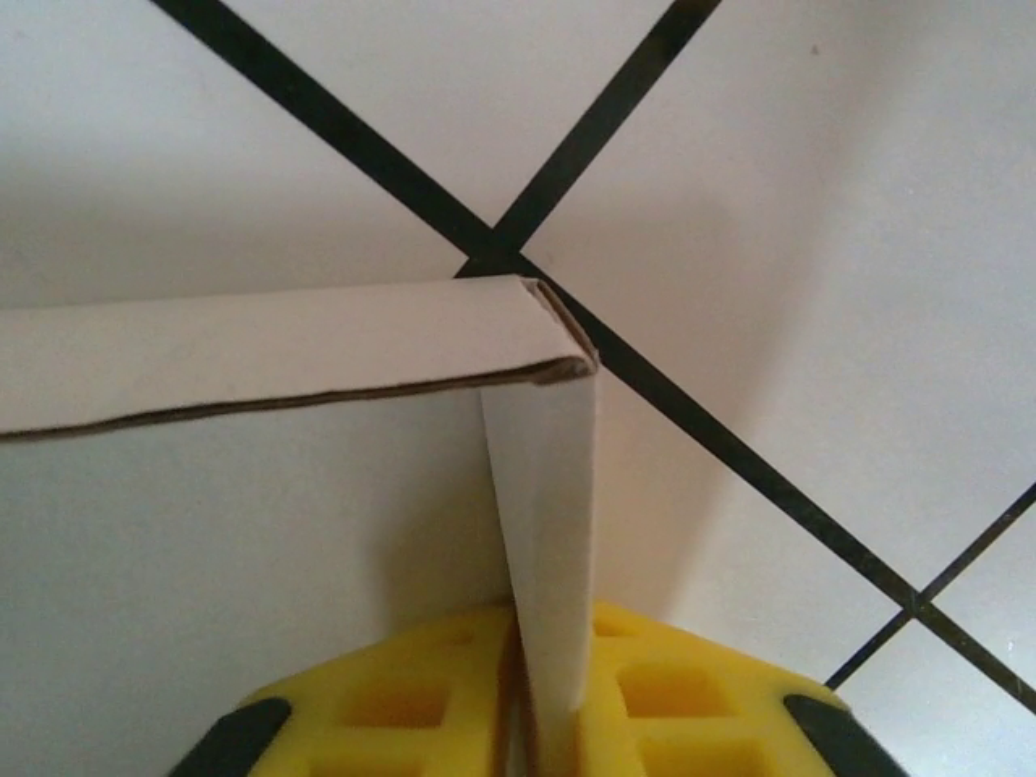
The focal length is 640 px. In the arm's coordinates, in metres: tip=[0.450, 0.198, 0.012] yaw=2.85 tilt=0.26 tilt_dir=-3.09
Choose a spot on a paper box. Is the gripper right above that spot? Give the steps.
Paper box: at (256, 484)
Spot straight below the gripper: (530, 628)
Offset right in the picture ≈ -0.033 m
Offset up in the picture ≈ 0.030 m
Picture right, in the arm's axes = (cos(yaw), sin(yaw)) = (cos(2.85), sin(2.85)) = (-0.958, 0.287)
Picture up, in the arm's axes = (-sin(yaw), cos(yaw)) = (-0.287, -0.958)
Move = offset right × picture right + offset up × picture up = -0.033 × (-0.958, 0.287) + 0.030 × (-0.287, -0.958) = (0.023, -0.038) m
Goal = tip + move = (0.450, 0.198) + (0.023, -0.038) = (0.473, 0.160) m
Distance to move = √(0.023² + (-0.038)²) = 0.044 m
Lined up (within 0.02 m)? 0.044 ≥ 0.02, so no
